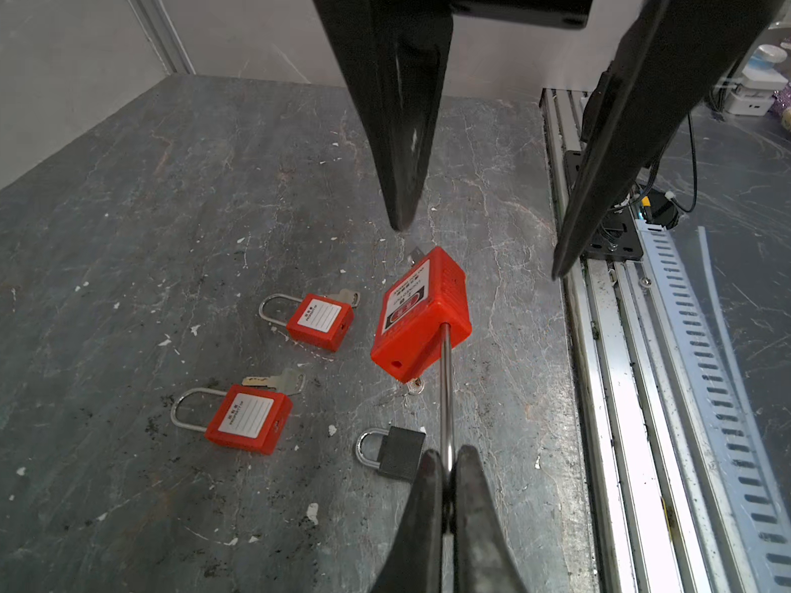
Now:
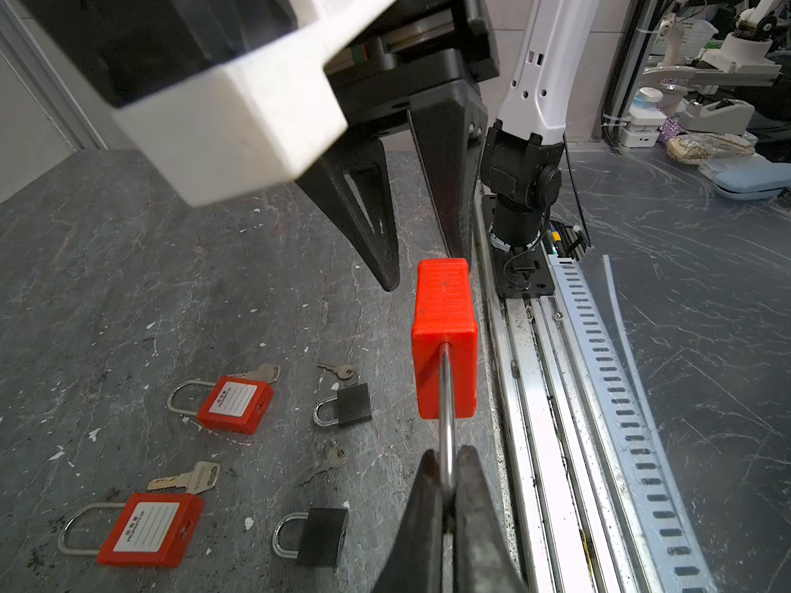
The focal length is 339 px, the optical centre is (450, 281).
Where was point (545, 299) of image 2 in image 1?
[631, 264]
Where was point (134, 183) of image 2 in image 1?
[221, 107]
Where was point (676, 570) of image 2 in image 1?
[769, 556]
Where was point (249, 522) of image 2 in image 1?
[333, 429]
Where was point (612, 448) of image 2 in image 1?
[701, 424]
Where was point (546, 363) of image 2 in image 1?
[630, 328]
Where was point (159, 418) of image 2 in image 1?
[250, 324]
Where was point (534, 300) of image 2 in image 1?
[619, 263]
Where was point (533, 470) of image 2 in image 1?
[611, 431]
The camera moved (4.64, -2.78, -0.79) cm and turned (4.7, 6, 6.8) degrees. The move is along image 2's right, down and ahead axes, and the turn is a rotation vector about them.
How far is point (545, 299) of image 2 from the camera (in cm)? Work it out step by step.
Same point in image 1: (631, 264)
Lens distortion: small
With the camera's turn undone = (631, 264) rotated by (-4.7, -6, -6.8) degrees = (586, 274)
Parallax in x = 586 - 545 = 41 px
Pixels from centre = 586 - 450 = 136 px
Depth = (focal length * move right - pixels from centre * move ahead) / parallax = (339 * 4.64 - 136 * (-0.79)) / 41 = (1572.96 - (-107.44)) / 41 = 1680.4 / 41 = 41.0 cm
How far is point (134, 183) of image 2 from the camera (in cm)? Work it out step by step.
Same point in image 1: (221, 107)
Lens distortion: small, but non-square pixels can throw off triangulation
Depth ~ 55.6 cm
